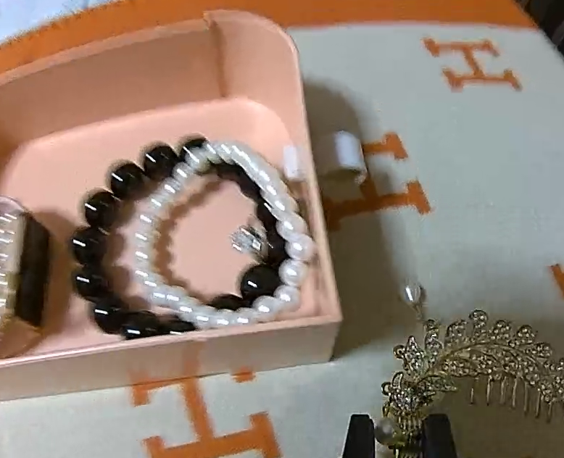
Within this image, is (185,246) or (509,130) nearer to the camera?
(185,246)

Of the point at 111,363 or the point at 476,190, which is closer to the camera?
the point at 111,363

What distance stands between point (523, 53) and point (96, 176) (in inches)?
9.56

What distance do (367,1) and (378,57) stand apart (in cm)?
5.8

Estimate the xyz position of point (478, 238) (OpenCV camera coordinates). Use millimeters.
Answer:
(79, 2, 169)

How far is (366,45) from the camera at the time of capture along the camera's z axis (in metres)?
0.23

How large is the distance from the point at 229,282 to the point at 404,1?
0.21m

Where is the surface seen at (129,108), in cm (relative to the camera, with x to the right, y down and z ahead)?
(-7.3, -5.8, 19.8)

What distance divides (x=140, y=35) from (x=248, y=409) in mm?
151

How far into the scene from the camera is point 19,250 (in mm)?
144

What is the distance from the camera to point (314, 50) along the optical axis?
0.22 metres

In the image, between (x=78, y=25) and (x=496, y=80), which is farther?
(x=78, y=25)

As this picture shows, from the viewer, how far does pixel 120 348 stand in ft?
0.34

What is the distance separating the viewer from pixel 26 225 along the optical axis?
0.15 m

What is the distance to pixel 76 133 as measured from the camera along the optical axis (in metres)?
0.20

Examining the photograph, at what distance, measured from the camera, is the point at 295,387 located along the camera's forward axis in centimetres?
14.3

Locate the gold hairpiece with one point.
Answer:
(487, 363)

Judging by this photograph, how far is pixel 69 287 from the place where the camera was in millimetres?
163

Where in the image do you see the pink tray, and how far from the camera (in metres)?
[262, 345], 0.114 metres
